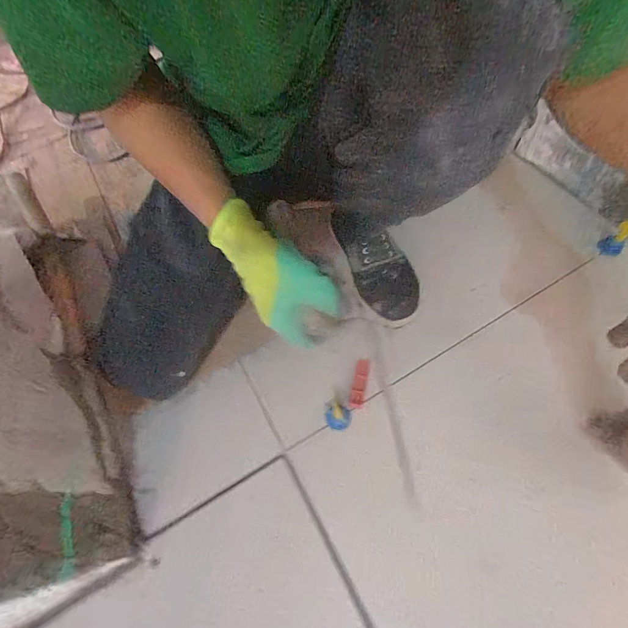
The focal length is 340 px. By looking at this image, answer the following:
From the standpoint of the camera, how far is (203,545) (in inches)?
16.42

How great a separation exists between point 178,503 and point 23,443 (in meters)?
0.192

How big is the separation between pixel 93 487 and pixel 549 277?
0.690 metres

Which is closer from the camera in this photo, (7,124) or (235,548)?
(235,548)

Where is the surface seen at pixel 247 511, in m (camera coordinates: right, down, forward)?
(-0.086, 0.253, 0.435)

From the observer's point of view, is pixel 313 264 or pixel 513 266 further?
pixel 513 266

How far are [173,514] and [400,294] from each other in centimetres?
42.5

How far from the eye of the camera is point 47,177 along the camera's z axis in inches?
29.16

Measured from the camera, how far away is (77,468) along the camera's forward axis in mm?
384

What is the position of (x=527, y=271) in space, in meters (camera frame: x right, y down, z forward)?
(0.341, -0.068, 0.543)

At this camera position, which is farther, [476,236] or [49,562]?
[476,236]

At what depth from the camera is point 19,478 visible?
1.028 feet

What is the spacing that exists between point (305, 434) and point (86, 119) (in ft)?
2.890

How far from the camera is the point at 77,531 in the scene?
1.142 ft

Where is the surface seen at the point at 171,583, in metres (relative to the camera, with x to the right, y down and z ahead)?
(-0.167, 0.317, 0.400)

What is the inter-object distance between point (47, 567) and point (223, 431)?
215 mm

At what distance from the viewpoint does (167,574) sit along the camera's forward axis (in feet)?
1.322

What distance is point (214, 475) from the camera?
45.6 cm

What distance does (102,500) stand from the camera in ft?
1.294

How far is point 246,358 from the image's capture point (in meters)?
0.505

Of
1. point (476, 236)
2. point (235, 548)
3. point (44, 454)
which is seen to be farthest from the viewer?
point (476, 236)

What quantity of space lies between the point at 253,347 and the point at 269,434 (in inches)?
4.96

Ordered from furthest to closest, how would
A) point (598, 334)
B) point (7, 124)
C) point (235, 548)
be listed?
point (7, 124) > point (598, 334) > point (235, 548)
